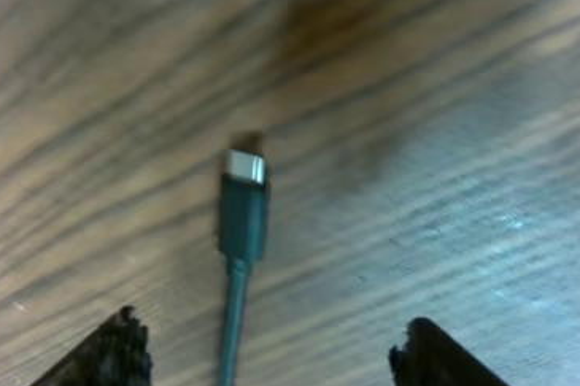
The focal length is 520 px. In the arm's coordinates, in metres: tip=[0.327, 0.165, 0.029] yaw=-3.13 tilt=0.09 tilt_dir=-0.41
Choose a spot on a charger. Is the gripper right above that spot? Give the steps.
Charger: pixel (242, 213)
Going straight down, the gripper lands at: (296, 234)
Error right in the picture ≈ -0.013 m
Error up in the picture ≈ 0.007 m
Picture right, in the arm's axes = (cos(yaw), sin(yaw)) = (cos(-3.13), sin(-3.13)) = (-1.000, -0.012)
Picture up, in the arm's axes = (-sin(yaw), cos(yaw)) = (0.012, -1.000)
Move = error right × picture right + error up × picture up = -0.013 × (-1.000, -0.012) + 0.007 × (0.012, -1.000) = (0.013, -0.007) m
Goal = tip + move = (0.327, 0.165) + (0.013, -0.007) = (0.340, 0.158) m
Length of the move = √(0.013² + (-0.007)²) = 0.015 m
Lined up (within 0.02 m)? 0.015 < 0.02, so yes
